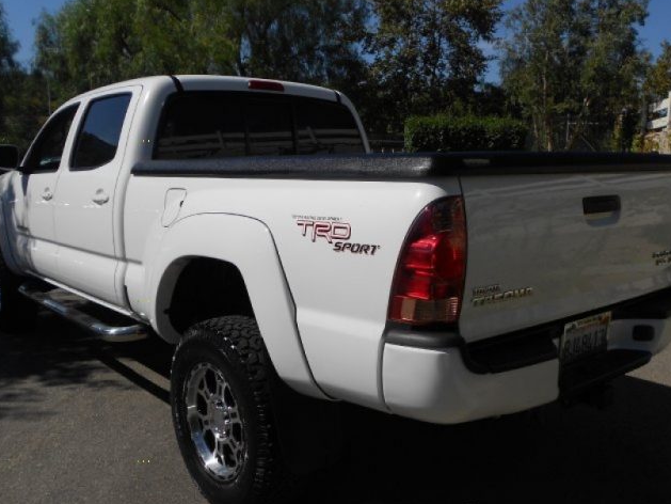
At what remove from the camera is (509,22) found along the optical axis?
81.1ft

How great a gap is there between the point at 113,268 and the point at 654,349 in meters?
2.92

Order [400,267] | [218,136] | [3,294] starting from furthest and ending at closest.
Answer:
[3,294] → [218,136] → [400,267]

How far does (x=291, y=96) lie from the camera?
4402 mm

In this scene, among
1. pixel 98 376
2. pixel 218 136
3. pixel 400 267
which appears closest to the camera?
pixel 400 267

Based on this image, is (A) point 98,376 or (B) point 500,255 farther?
(A) point 98,376

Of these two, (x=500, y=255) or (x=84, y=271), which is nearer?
(x=500, y=255)

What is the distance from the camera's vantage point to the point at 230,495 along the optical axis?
111 inches

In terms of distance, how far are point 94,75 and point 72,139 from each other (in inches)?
1024

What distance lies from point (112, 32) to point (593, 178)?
86.7ft

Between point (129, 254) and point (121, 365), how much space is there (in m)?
1.71

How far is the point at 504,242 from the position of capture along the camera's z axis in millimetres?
2291

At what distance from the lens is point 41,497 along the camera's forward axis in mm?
3163

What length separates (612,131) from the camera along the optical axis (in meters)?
22.6

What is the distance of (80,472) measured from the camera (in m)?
3.40

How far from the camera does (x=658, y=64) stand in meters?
26.0

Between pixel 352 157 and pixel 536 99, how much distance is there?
24015 millimetres

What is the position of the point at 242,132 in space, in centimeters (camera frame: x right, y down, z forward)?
(-59, -76, 420)

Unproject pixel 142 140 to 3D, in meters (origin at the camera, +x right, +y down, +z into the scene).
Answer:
(-1.08, -0.62, 3.68)

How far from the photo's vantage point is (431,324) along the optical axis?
2.18m

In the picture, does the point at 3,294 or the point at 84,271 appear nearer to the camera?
the point at 84,271

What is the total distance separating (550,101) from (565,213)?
23.6 meters

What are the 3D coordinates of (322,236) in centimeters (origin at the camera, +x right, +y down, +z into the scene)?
(-5, -6, 237)
